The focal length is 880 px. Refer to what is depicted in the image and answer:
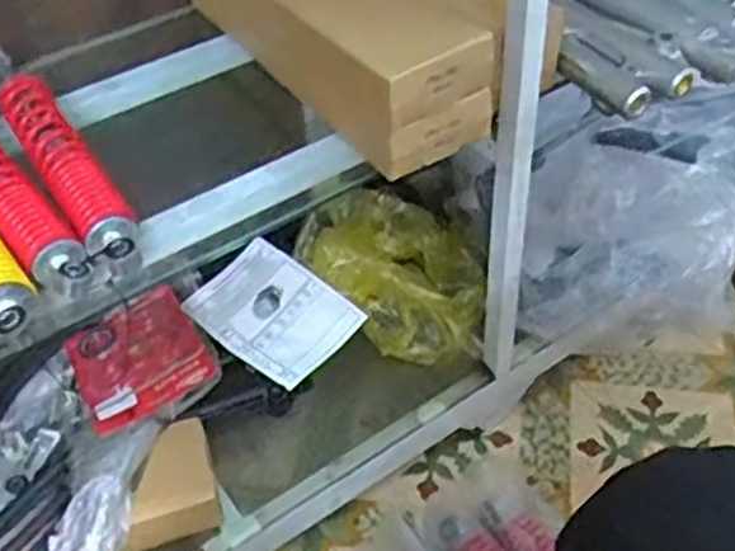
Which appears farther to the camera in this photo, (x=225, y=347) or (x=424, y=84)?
(x=225, y=347)

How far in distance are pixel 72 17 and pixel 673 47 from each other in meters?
0.633

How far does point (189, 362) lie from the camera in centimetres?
95.9

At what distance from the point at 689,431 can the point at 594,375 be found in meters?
0.141

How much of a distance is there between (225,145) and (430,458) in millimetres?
472

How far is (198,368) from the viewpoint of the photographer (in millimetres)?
955

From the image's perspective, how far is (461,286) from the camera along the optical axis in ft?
3.583

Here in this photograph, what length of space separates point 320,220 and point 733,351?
600 mm

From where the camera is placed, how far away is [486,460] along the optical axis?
110.0 cm

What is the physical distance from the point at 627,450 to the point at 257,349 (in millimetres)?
478

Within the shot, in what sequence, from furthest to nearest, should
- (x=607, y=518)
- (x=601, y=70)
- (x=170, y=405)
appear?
(x=170, y=405), (x=601, y=70), (x=607, y=518)

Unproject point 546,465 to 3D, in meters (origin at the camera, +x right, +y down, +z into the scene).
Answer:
(0.222, 0.236, 1.089)

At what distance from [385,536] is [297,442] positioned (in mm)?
179

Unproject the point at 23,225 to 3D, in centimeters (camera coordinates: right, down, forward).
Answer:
(-26.5, -3.9, 68.9)

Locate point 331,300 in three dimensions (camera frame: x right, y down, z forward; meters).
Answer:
(-0.044, 0.031, 1.094)

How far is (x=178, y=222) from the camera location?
707 millimetres

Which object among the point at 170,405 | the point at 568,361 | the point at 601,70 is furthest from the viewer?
the point at 568,361

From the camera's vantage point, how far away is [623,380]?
3.861 ft

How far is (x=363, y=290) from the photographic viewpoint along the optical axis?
1.103 meters

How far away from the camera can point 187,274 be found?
111.5 cm

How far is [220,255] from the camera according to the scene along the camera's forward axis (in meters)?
1.129

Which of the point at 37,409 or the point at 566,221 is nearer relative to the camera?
the point at 37,409

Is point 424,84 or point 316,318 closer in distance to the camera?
point 424,84
